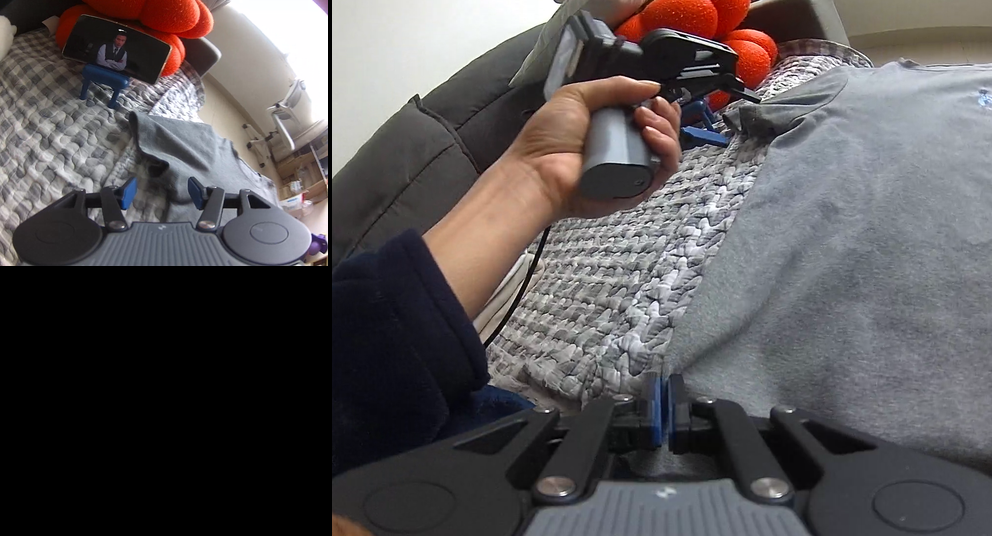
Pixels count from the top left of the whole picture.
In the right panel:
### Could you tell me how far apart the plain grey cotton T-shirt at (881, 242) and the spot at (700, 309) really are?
Approx. 11.0 cm.

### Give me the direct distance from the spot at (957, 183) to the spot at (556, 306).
Approx. 36.5 cm.

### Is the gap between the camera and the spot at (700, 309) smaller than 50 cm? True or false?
True.

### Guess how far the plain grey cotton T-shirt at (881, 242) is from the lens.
Approx. 16.8 cm.

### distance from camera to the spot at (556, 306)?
Approx. 36.4 cm.

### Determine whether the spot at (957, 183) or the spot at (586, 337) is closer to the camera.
The spot at (957, 183).

